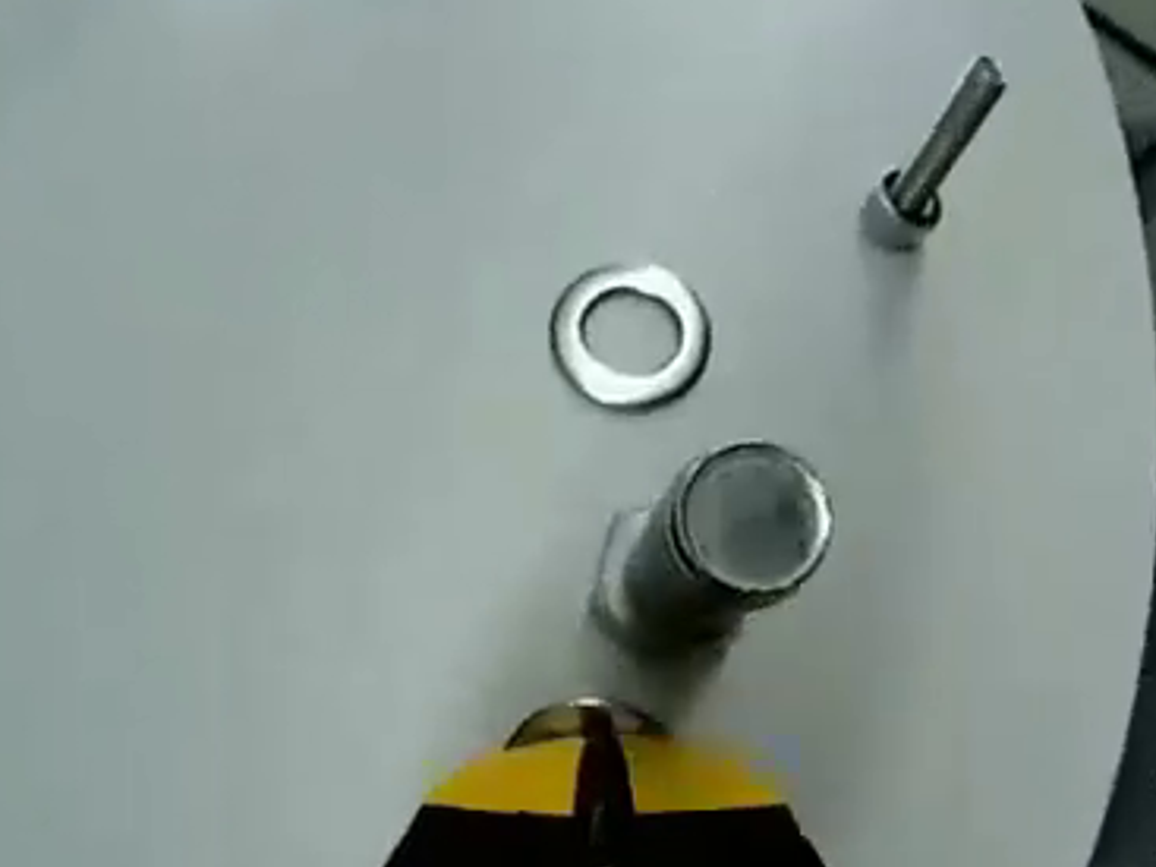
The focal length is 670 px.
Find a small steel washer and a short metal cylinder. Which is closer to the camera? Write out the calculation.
Small steel washer: at (606, 386), depth: about 15.1 cm
Short metal cylinder: at (732, 540), depth: about 7.4 cm
Depths: 7.4 < 15.1
Closer: short metal cylinder
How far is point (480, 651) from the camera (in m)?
0.13
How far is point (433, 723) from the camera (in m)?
0.13
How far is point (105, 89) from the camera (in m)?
0.19
